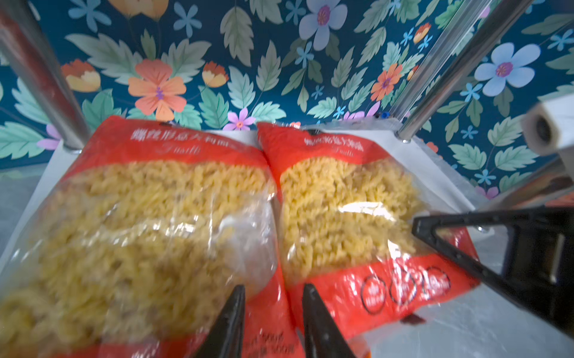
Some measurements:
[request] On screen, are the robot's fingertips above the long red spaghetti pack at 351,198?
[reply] no
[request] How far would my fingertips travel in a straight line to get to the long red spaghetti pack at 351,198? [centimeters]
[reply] approximately 11.7 cm
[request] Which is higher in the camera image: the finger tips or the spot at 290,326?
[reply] the finger tips
